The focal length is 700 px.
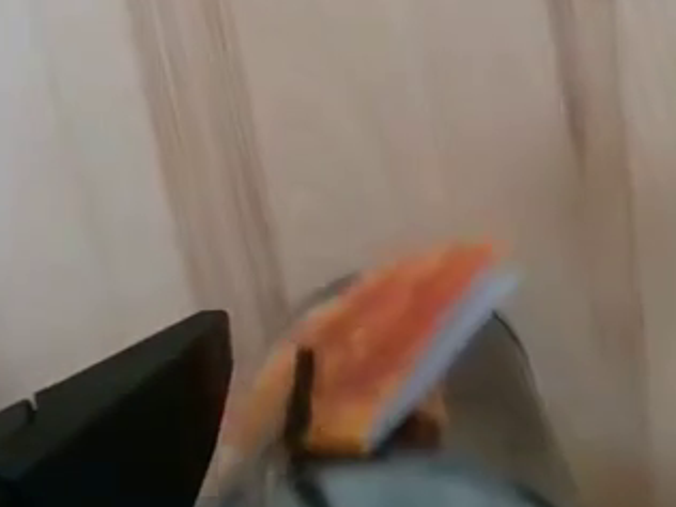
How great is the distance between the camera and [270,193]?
18.2 cm

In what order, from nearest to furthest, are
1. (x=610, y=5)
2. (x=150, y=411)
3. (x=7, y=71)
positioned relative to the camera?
(x=150, y=411) < (x=610, y=5) < (x=7, y=71)

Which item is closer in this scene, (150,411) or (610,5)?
(150,411)

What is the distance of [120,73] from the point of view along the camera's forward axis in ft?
0.59

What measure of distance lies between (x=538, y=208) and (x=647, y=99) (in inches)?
1.51

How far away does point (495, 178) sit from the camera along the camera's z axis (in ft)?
0.57

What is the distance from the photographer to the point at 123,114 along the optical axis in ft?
0.59

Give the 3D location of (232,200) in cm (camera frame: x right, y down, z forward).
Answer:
(-2.7, -1.4, 18.4)

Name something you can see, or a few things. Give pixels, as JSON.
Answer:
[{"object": "silver holder", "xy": [379, 467]}]

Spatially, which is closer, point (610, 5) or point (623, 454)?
point (610, 5)

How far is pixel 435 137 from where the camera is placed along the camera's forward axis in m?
0.17

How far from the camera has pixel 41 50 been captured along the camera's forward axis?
0.589 ft

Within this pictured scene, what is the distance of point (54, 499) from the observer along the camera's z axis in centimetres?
6.8

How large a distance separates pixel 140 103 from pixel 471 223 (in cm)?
8.9

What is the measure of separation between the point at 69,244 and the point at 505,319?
11.8 centimetres

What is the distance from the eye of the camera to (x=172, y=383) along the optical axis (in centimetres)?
8.9

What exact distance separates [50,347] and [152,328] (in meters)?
0.03

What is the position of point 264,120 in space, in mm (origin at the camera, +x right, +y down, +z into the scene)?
(-18, -34, 177)
